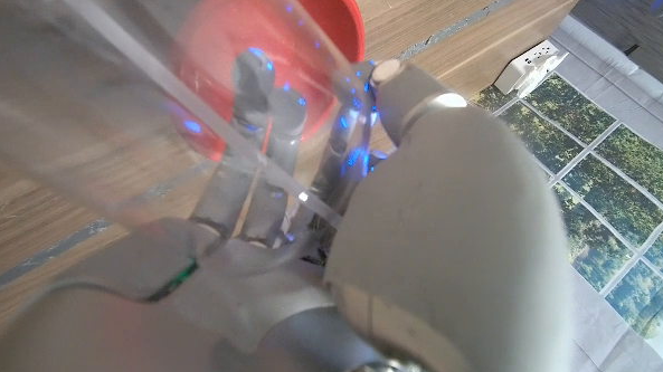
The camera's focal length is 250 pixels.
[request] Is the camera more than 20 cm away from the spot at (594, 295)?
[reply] yes
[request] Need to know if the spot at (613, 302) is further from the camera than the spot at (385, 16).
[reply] yes
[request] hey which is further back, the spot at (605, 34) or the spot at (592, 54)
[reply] spot at (605, 34)
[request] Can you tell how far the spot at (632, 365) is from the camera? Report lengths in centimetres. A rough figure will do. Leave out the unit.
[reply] 41
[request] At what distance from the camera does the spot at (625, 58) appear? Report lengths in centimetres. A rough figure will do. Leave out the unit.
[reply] 61
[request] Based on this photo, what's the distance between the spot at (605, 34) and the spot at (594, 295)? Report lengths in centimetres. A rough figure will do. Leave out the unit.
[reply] 156
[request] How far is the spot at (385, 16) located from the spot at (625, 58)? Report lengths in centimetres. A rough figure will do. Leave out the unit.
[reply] 75
